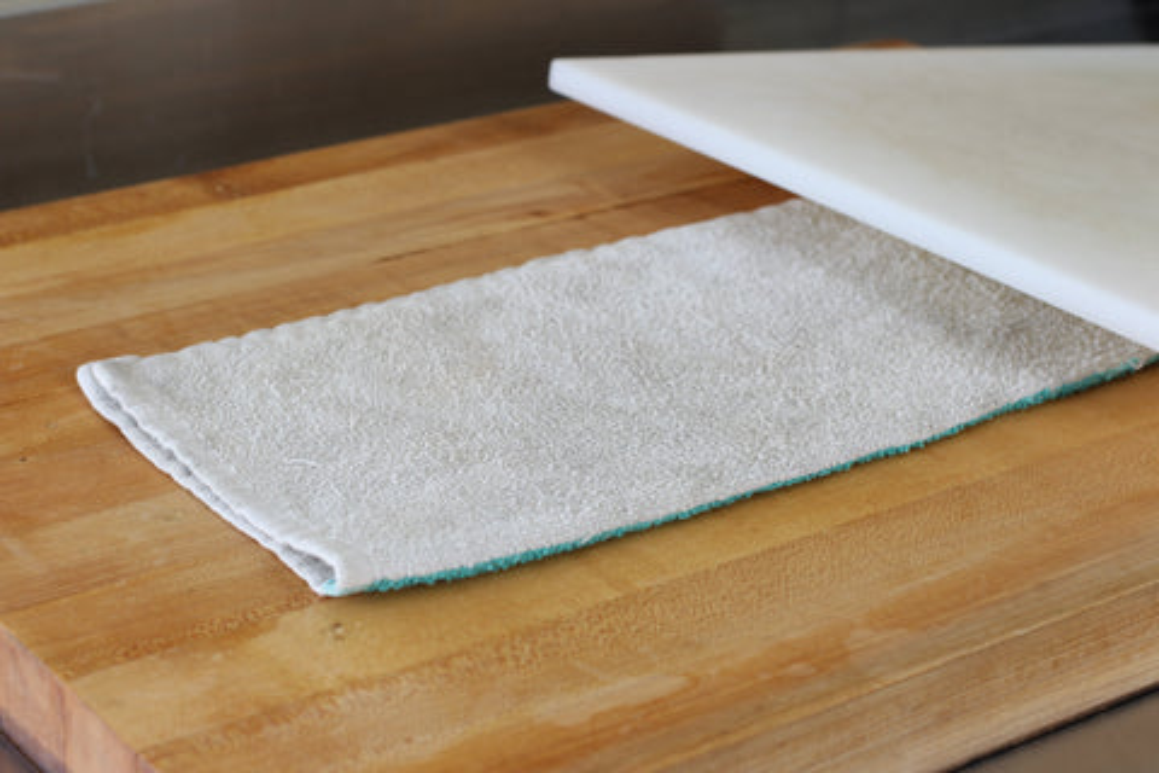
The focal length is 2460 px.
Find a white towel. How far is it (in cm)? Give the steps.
Pixel: (592, 397)
Opposite edges: (150, 455), (1150, 353)
Span in the image = √((1150 − 150)² + (455 − 353)²) = 1005 px
Actual span ≈ 31.0 cm
Distance from the camera = focal length × actual span / span in the image = 2460 × 31.0 / 1005 = 75.9 cm
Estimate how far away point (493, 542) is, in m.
0.67
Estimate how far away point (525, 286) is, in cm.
83.0
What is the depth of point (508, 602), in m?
0.66
